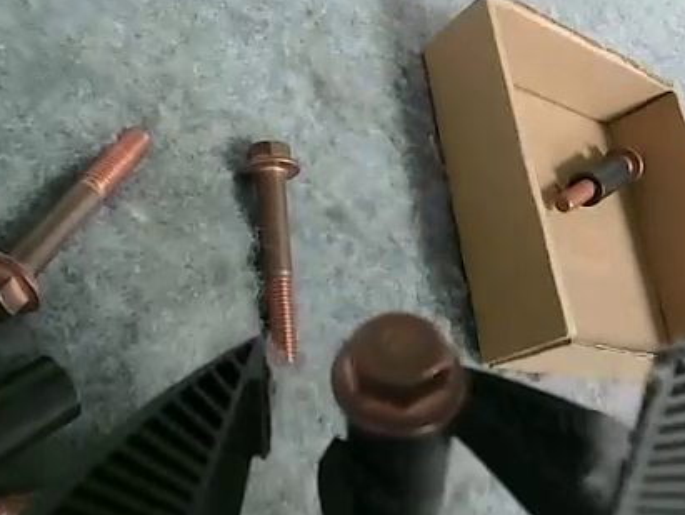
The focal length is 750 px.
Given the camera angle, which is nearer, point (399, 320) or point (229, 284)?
point (399, 320)

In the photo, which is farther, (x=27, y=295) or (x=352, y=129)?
(x=352, y=129)

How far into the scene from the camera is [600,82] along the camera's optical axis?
0.378 metres

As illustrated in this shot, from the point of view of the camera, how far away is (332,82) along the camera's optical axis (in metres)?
0.292

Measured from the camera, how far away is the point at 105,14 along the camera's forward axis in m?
0.235

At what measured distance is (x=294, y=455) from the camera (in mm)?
222

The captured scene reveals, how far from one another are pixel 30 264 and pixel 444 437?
0.117m

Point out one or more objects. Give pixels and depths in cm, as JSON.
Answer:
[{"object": "sleeve", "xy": [409, 475], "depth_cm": 11.9}, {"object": "bolt", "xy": [399, 365], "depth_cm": 11.2}]

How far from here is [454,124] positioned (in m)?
0.313

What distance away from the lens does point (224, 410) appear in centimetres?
11.3

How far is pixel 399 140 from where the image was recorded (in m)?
0.304

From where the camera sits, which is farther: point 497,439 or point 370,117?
point 370,117

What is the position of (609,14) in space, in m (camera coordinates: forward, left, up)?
(0.474, -0.164, 0.150)

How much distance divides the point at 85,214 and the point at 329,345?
0.290ft

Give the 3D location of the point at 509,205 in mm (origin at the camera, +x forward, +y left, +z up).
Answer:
(284, -62, 19)

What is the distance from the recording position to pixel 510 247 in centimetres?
28.0

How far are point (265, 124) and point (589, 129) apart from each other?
8.32 inches

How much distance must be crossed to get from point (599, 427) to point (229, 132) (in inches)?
6.19
